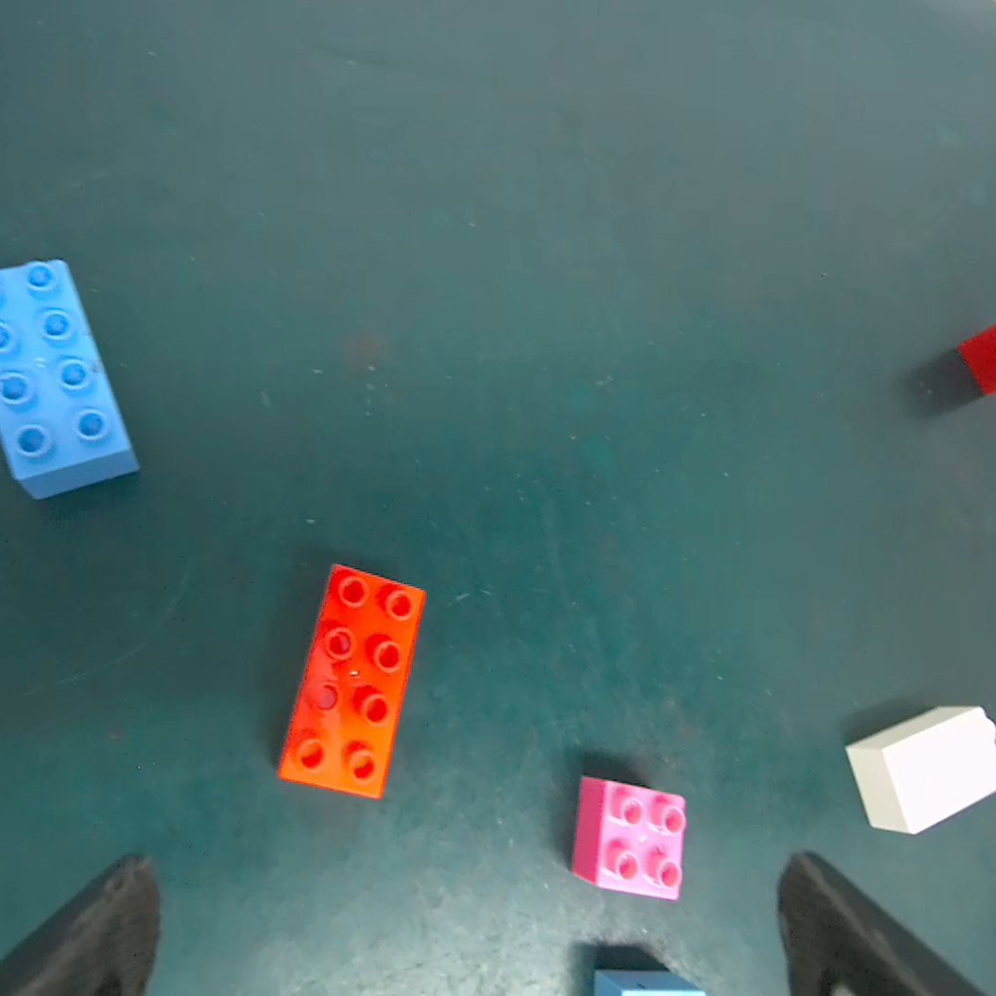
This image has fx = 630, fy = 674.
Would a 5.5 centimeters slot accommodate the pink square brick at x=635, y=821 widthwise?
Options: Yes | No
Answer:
Yes
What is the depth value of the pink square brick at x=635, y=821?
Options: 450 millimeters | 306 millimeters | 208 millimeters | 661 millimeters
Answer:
208 millimeters
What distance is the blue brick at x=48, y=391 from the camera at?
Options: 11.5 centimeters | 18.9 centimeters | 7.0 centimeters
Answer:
18.9 centimeters
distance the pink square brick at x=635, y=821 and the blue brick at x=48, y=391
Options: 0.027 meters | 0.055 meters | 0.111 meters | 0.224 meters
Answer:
0.224 meters
